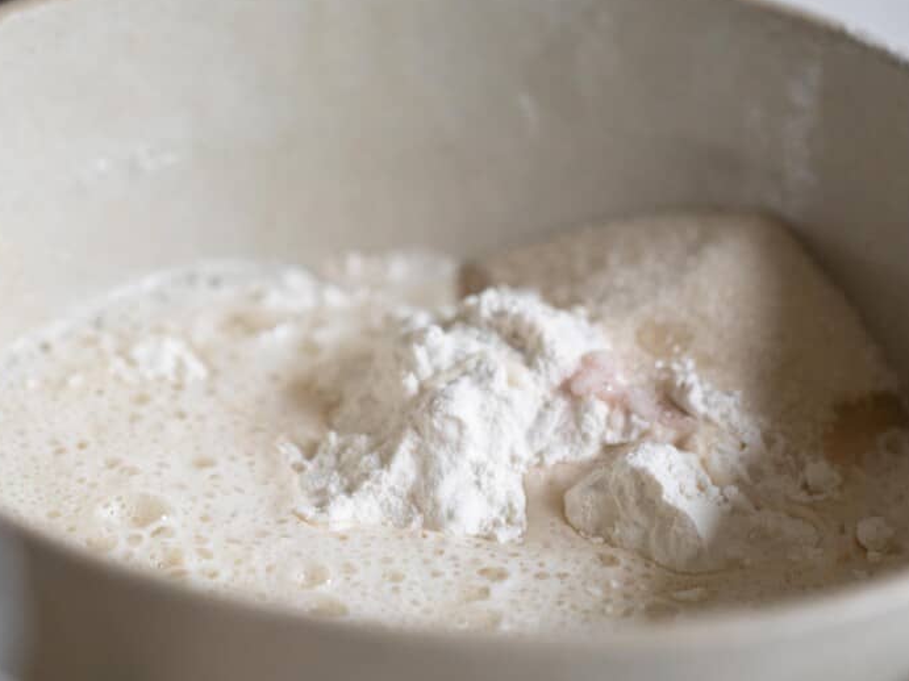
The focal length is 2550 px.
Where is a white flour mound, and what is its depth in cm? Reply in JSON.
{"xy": [457, 417], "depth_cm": 44.3}
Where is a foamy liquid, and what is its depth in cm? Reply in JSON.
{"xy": [225, 489], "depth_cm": 45.0}
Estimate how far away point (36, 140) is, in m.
0.49
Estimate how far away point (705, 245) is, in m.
0.50
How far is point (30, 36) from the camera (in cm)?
48.0
